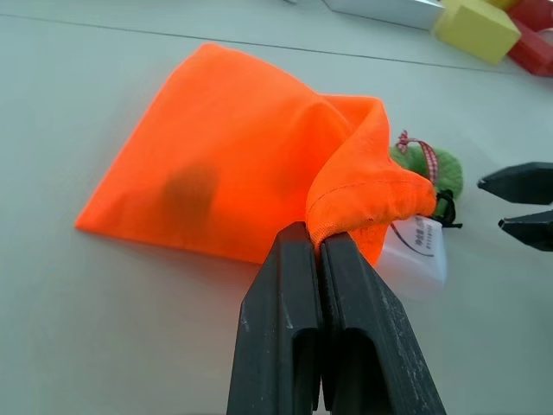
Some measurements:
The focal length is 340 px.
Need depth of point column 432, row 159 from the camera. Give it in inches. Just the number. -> 8.6
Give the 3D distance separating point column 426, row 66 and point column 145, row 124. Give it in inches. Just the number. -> 14.1
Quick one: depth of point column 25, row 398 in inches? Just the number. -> 4.1
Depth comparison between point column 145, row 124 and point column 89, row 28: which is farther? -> point column 89, row 28
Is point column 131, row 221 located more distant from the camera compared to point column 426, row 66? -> no
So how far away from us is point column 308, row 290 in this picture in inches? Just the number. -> 2.6
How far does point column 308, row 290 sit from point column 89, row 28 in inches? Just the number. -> 10.0
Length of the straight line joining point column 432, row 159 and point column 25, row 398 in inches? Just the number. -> 9.0
